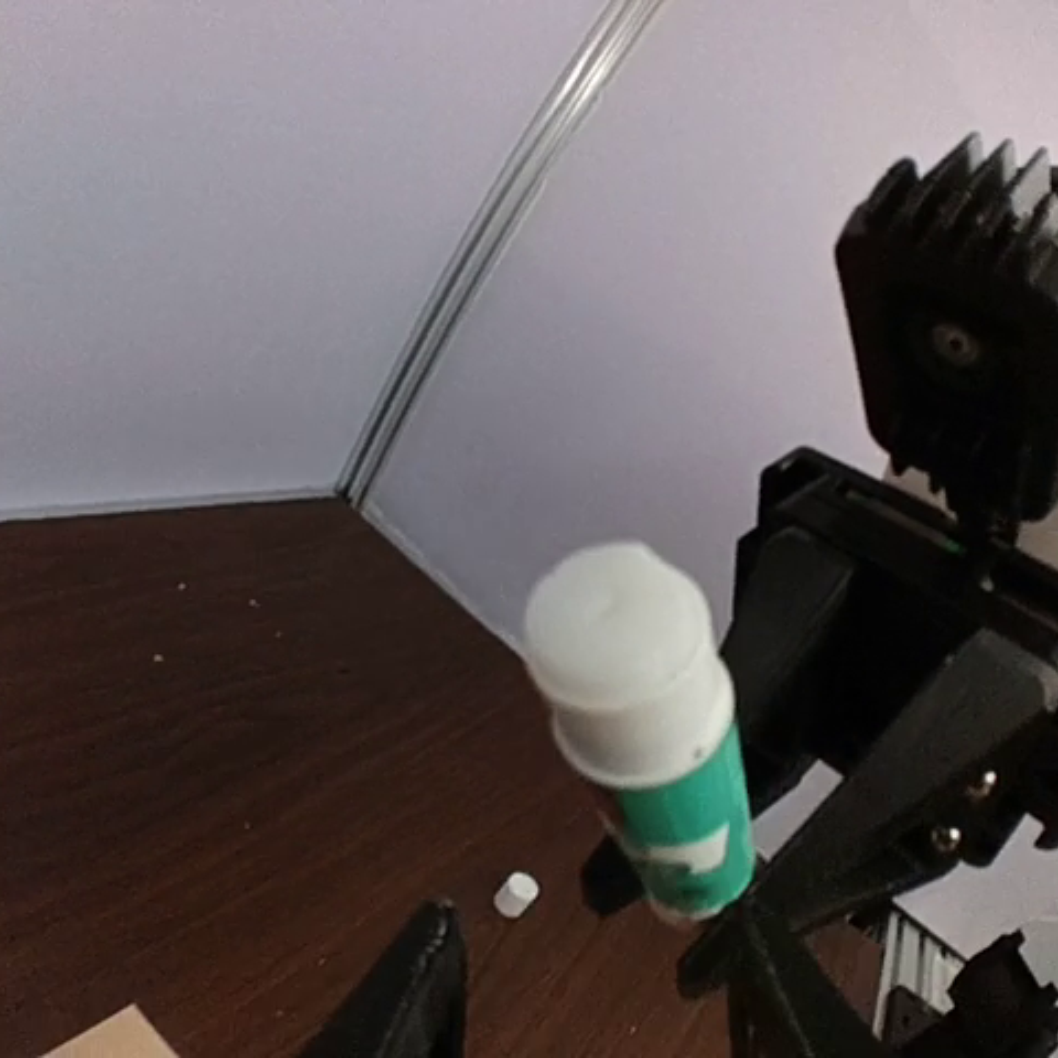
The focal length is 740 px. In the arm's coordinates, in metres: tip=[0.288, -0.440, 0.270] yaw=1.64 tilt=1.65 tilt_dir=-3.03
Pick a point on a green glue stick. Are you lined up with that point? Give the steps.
Green glue stick: at (627, 671)
Where the gripper would land if it went straight down: (597, 935)
Error right in the image: about -0.023 m, after correcting for the viewing angle (in raw pixels, the point is right of the landing spot)
Error up in the image: about -0.015 m, after correcting for the viewing angle (in raw pixels, the point is above the landing spot)
Image right, in the arm's axes = (cos(yaw), sin(yaw)) = (cos(1.64), sin(1.64)) = (-0.069, 0.998)
Image up, in the arm's axes = (-sin(yaw), cos(yaw)) = (-0.998, -0.069)
Move = error right * image right + error up * image up = -0.023 * (-0.069, 0.998) + (-0.015) * (-0.998, -0.069) = (0.017, -0.022) m
Target = tip + move = (0.288, -0.440) + (0.017, -0.022) = (0.305, -0.462) m
Length of the move = sqrt(0.017^2 + (-0.022)^2) = 0.028 m
Lined up (within 0.02 m)? 0.028 >= 0.02, so no
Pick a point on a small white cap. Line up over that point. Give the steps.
Small white cap: at (519, 891)
Where the gripper would land if it went straight down: (597, 935)
Error right in the image: about 0.083 m, after correcting for the viewing angle (in raw pixels, the point is left of the landing spot)
Error up in the image: about 0.248 m
Image right, in the arm's axes = (cos(yaw), sin(yaw)) = (cos(1.64), sin(1.64)) = (-0.069, 0.998)
Image up, in the arm's axes = (-sin(yaw), cos(yaw)) = (-0.998, -0.069)
Move = error right * image right + error up * image up = 0.083 * (-0.069, 0.998) + 0.248 * (-0.998, -0.069) = (-0.253, 0.066) m
Target = tip + move = (0.288, -0.440) + (-0.253, 0.066) = (0.035, -0.374) m
Length of the move = sqrt((-0.253)^2 + 0.066^2) = 0.261 m
Already lined up (within 0.02 m)? 0.261 >= 0.02, so no
